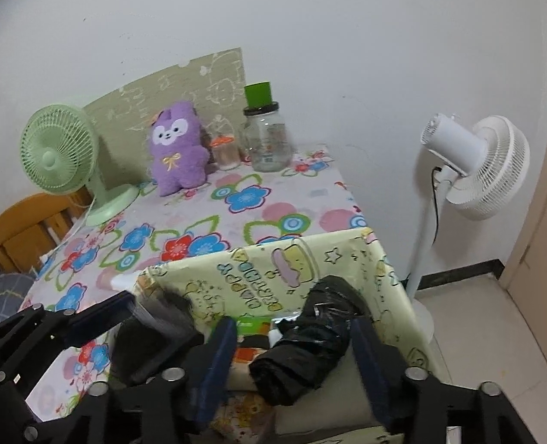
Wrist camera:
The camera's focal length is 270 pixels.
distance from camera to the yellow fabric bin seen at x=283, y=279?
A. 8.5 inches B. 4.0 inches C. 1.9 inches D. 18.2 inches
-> A
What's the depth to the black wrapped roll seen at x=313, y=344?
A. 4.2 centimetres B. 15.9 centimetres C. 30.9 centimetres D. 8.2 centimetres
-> B
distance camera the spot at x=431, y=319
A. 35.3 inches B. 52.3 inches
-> A
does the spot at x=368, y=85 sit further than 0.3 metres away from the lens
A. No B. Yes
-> B
